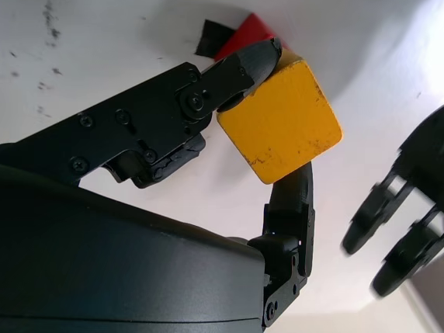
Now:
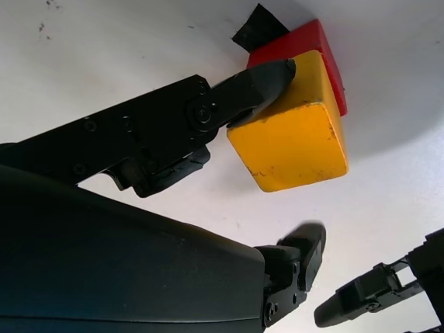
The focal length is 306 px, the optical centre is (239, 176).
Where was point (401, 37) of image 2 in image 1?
[318, 0]
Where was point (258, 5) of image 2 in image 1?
[206, 20]
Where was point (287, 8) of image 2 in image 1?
[228, 13]
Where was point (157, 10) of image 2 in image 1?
[130, 56]
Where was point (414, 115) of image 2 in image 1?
[353, 52]
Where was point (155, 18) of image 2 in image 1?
[130, 62]
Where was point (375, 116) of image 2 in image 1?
[324, 65]
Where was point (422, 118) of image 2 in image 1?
[360, 51]
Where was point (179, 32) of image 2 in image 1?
[153, 66]
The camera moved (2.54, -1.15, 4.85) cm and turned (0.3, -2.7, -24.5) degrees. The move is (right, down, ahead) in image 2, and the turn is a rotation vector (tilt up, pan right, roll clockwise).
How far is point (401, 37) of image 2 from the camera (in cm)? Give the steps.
Match in image 1: (318, 0)
Lens distortion: small
Corrected for the turn = (318, 0) rotated by (-0.3, 2.7, 24.5) degrees = (400, 51)
Shift in y = 51 - 37 = 14 px
Pixels from centre = 51 - 176 = -125 px
Depth = (focal length * move down - pixels from centre * move ahead) / shift = (306 * (-1.15) - (-125) * 4.85) / 14 = (-351.9 - (-606.25)) / 14 = 254.35 / 14 = 18.2 cm
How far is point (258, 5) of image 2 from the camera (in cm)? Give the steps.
Match in image 1: (206, 20)
Lens distortion: small
Corrected for the turn = (206, 20) rotated by (-0.3, 2.7, 24.5) degrees = (287, 25)
Shift in x = 287 - 258 = 29 px
Pixels from centre = 287 - 239 = 48 px
Depth = (focal length * move right - pixels from centre * move ahead) / shift = (306 * 2.54 - 48 * 4.85) / 29 = (777.24 - 232.8) / 29 = 544.44 / 29 = 18.8 cm
